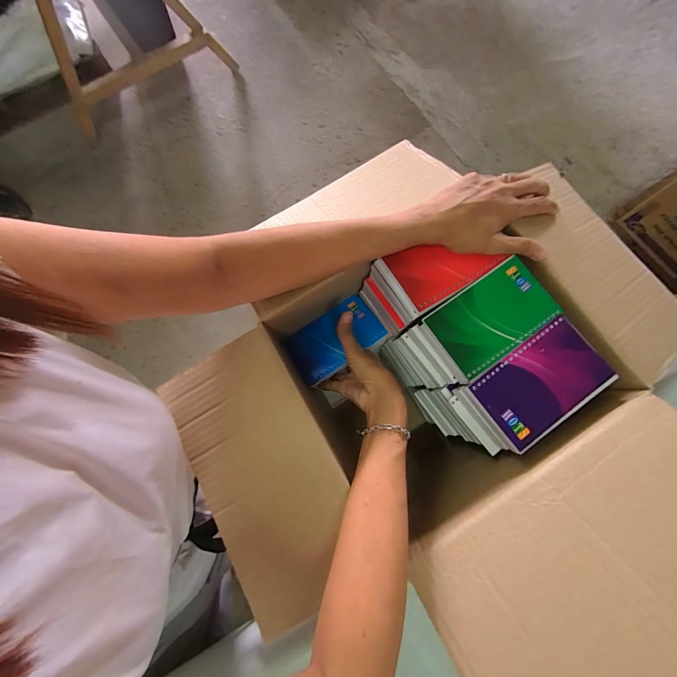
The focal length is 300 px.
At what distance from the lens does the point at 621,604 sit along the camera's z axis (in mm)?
228

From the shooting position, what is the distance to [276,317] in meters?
0.344

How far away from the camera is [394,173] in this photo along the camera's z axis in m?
0.398

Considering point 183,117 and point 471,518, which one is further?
point 183,117

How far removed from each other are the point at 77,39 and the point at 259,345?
2139 millimetres

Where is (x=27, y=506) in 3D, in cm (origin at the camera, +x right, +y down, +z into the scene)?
(-15.4, 8.3, 15.0)

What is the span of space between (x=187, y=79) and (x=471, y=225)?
195.8 cm

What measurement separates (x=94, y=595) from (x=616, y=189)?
212.9 cm

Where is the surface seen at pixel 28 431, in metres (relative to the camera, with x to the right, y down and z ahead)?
(-0.177, 0.053, 0.174)

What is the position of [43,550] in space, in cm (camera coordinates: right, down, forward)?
(-15.0, 10.8, 15.5)

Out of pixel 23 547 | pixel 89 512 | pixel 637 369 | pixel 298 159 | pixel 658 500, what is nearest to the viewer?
pixel 23 547

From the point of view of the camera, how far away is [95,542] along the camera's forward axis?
17.8 cm

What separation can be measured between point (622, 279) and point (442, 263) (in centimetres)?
21.9

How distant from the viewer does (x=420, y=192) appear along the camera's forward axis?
1.228 ft

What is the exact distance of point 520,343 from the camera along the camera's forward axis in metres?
0.320

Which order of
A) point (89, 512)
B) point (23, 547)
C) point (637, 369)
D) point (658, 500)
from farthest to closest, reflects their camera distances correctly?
point (637, 369) → point (658, 500) → point (89, 512) → point (23, 547)

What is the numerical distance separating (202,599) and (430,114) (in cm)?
196.5

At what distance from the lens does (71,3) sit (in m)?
1.415

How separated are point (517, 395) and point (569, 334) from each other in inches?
3.50

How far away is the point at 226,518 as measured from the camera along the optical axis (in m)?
0.310

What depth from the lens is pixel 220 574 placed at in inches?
19.14

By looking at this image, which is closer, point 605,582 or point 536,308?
point 605,582

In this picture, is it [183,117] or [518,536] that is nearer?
[518,536]
